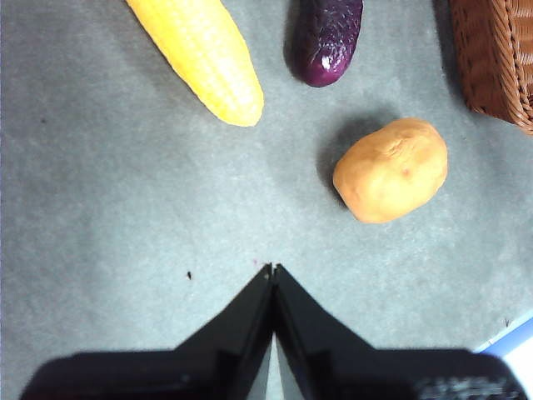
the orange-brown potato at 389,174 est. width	0.06 meters.
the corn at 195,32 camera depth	0.19 meters.
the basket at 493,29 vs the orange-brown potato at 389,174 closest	The orange-brown potato.
